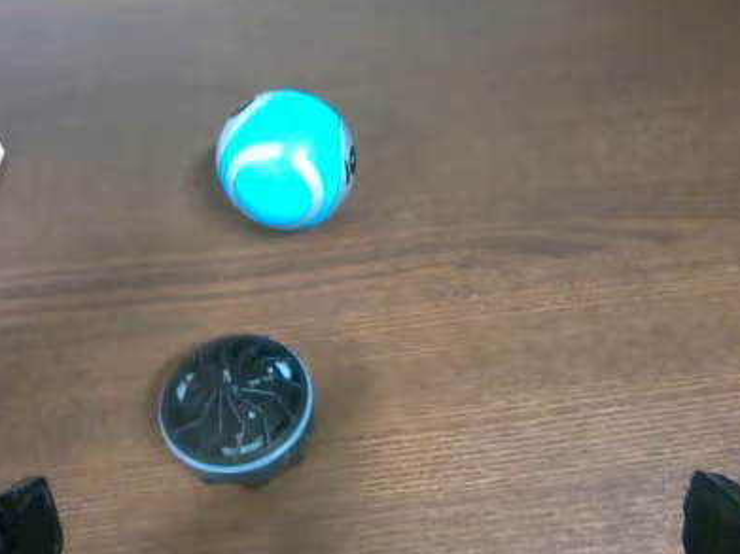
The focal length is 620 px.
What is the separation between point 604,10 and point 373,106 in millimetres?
182

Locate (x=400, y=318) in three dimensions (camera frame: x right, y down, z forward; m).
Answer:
(0.012, 0.017, 0.256)

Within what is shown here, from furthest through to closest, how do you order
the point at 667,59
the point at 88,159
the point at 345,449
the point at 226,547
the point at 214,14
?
1. the point at 214,14
2. the point at 667,59
3. the point at 88,159
4. the point at 345,449
5. the point at 226,547

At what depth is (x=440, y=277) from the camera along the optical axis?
10.63 inches

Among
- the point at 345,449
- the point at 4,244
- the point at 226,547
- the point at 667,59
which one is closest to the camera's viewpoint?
the point at 226,547

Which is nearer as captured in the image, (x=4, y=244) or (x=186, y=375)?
(x=186, y=375)

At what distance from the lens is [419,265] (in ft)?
0.900

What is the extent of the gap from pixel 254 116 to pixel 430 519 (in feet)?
0.551

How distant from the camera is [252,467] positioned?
194mm

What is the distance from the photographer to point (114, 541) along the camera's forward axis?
0.660 ft

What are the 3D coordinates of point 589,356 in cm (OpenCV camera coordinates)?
(8.6, 3.1, 24.4)

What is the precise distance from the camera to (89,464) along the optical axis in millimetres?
218

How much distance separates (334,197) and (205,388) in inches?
3.89

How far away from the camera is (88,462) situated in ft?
0.717

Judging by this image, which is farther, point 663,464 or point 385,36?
point 385,36

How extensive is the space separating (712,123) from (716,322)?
136 millimetres

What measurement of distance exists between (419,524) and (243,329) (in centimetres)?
10.5

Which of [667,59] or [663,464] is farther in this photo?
[667,59]

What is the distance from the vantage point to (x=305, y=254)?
27.9 centimetres

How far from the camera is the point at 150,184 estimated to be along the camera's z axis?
31.1 centimetres

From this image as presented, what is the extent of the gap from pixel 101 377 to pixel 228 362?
6.2 cm

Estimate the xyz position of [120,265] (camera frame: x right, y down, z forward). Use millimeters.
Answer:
(-114, -5, 277)

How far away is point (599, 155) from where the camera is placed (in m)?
0.318
